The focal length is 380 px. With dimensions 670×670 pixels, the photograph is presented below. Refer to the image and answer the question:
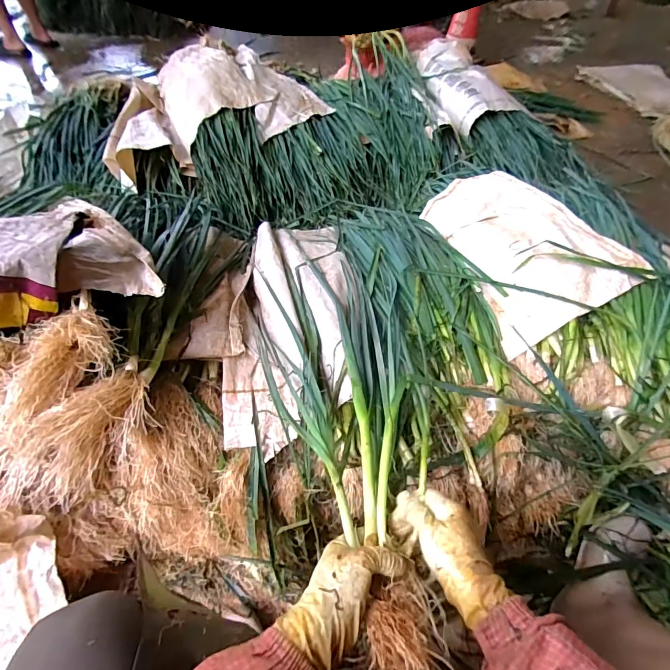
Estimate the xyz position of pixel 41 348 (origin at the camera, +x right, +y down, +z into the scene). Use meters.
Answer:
(-0.364, 0.017, 0.469)

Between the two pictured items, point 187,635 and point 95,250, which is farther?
point 95,250

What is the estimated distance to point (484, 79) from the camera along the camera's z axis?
1228 mm

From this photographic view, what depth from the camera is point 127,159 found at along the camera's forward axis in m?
1.068

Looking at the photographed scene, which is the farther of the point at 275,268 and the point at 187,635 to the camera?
the point at 275,268

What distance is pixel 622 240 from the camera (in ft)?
2.496

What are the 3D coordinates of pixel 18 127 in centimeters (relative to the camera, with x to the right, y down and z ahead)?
(-115.3, -75.8, 137.9)

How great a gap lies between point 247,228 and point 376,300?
497 mm

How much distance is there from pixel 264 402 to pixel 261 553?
0.261 m

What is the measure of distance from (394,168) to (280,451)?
0.991 metres

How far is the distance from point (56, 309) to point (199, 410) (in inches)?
9.67

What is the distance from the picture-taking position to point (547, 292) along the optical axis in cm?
71.8

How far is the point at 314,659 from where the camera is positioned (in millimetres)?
298

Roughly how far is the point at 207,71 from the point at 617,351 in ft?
4.286

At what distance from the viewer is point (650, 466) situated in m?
0.578

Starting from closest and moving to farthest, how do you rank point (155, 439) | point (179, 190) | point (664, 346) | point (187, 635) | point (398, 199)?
1. point (187, 635)
2. point (155, 439)
3. point (664, 346)
4. point (179, 190)
5. point (398, 199)

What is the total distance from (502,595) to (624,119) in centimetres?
257.3

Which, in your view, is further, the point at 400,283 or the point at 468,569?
the point at 400,283

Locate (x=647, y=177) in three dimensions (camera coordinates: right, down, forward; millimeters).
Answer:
(1359, -684, 1643)

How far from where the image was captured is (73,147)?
1.189 m

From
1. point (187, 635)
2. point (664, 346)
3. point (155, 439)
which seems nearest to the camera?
point (187, 635)

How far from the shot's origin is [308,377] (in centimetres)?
61.5

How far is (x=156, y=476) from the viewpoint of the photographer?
558 mm
